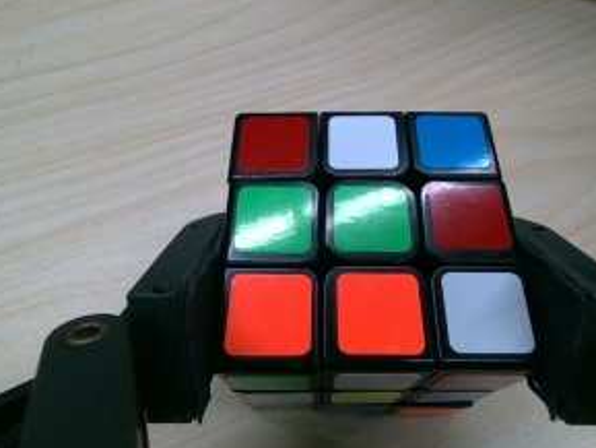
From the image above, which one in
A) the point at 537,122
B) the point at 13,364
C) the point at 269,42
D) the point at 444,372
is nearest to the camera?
the point at 444,372

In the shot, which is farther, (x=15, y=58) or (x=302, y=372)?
(x=15, y=58)

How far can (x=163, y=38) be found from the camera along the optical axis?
0.200 metres

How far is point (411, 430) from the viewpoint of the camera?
0.387 ft

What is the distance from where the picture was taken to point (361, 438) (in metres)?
0.118

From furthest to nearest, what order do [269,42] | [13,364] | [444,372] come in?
[269,42], [13,364], [444,372]

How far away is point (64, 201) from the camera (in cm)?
16.0

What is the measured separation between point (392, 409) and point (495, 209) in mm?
55

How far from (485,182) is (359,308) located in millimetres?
33

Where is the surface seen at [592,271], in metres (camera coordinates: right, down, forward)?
(0.045, 0.007, 0.065)

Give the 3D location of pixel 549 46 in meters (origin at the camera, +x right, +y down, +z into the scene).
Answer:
(0.109, -0.077, 0.187)

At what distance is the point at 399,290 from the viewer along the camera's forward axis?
0.228ft

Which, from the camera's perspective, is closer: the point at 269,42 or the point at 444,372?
the point at 444,372

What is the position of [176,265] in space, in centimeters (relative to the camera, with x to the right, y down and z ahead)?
(-1.9, 0.6, 7.1)

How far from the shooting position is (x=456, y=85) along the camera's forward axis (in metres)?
0.178

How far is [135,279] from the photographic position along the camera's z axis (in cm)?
14.4

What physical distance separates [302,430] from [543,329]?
0.075m

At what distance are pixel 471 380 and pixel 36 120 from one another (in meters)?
0.181

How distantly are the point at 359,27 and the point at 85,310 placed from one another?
15.7cm

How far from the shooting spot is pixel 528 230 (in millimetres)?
80

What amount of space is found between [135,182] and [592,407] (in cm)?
14.8

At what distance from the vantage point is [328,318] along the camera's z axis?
0.224 ft
